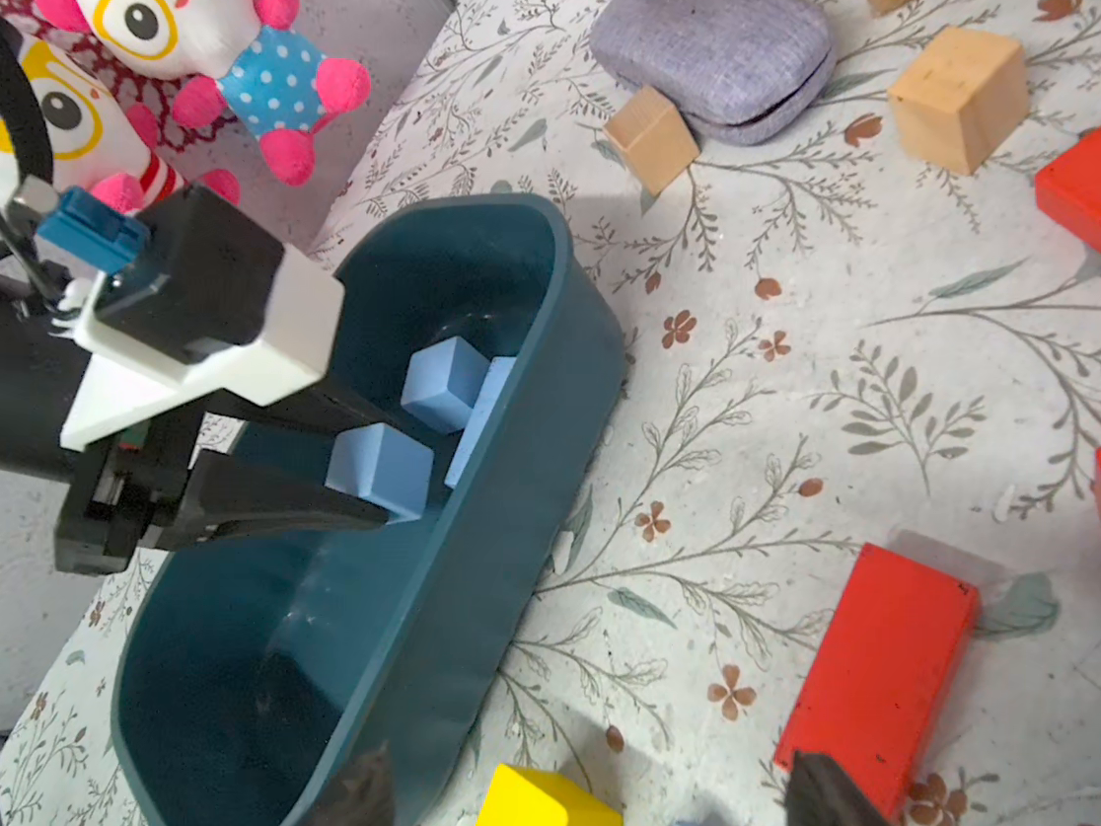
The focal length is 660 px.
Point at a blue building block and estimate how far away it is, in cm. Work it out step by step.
Pixel: (377, 464)
Edge pixels: (335, 443), (427, 494)
Apparent size = √((427 − 335)² + (494 − 443)²) = 105 px
Real size ≈ 4.2 cm
Depth = focal length × real size / apparent size = 660 × 4.2 / 105 = 26.4 cm
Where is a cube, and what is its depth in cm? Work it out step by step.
Pixel: (956, 98)
Edge pixels: (917, 57), (1008, 136)
Apparent size = √((1008 − 917)² + (136 − 57)²) = 121 px
Real size ≈ 4.0 cm
Depth = focal length × real size / apparent size = 660 × 4.0 / 121 = 21.8 cm
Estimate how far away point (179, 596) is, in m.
0.30
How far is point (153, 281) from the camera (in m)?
0.16
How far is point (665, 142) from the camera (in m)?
0.31
